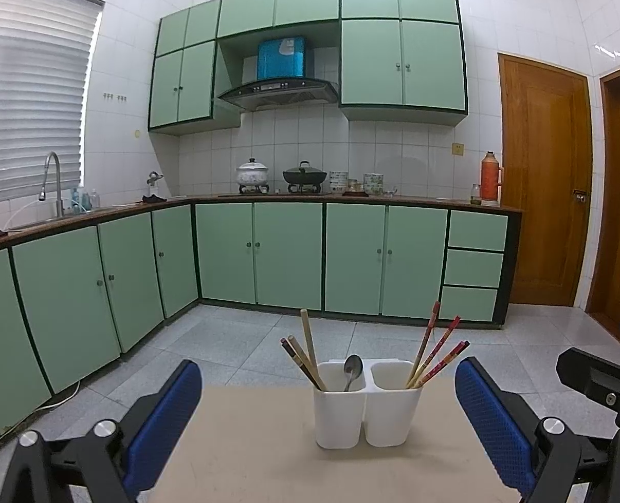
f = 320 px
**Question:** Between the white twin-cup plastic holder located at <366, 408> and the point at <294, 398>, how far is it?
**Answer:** about 0.186 m

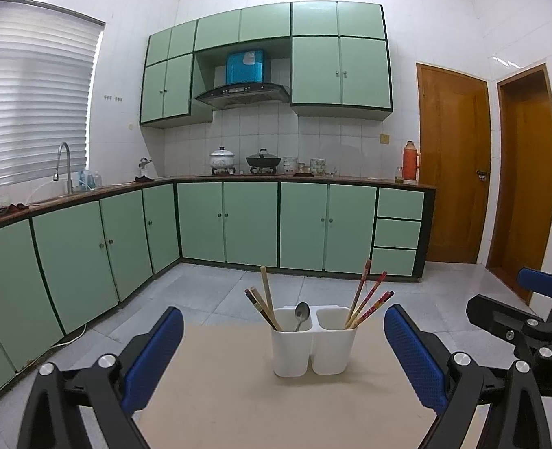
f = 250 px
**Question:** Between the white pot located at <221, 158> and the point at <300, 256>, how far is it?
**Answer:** about 1.089 m

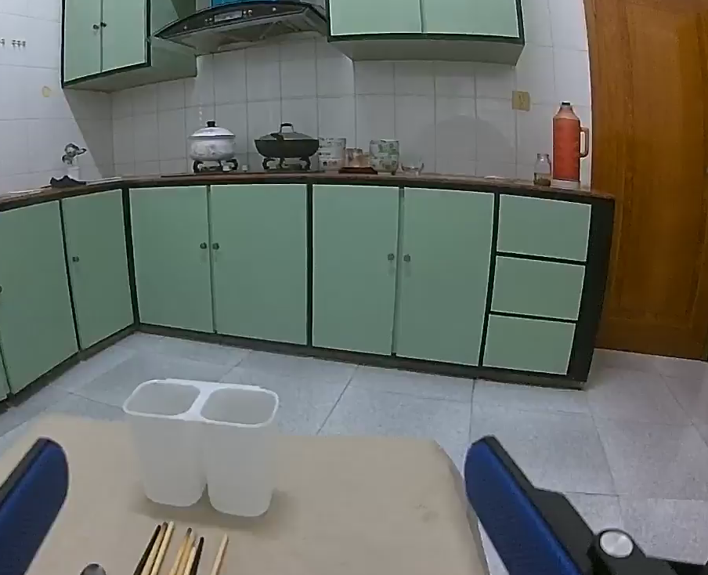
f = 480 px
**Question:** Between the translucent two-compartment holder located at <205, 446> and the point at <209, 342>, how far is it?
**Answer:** about 1.847 m

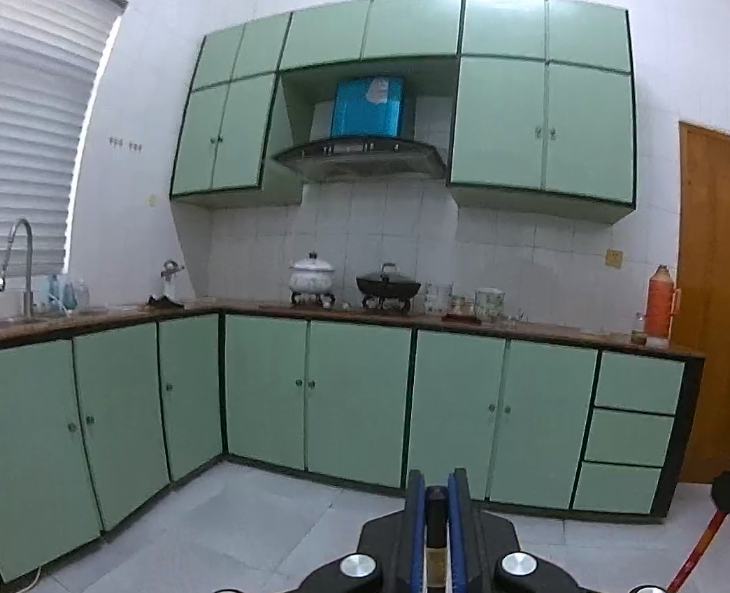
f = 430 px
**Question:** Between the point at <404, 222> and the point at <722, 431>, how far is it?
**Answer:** about 2.130 m

